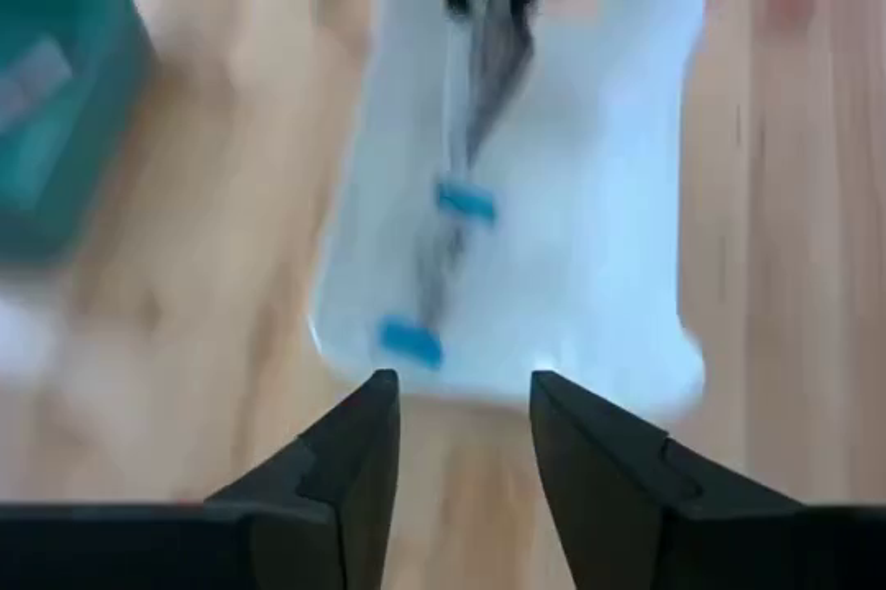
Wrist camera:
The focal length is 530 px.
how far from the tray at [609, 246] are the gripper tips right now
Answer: roughly 0.185 meters
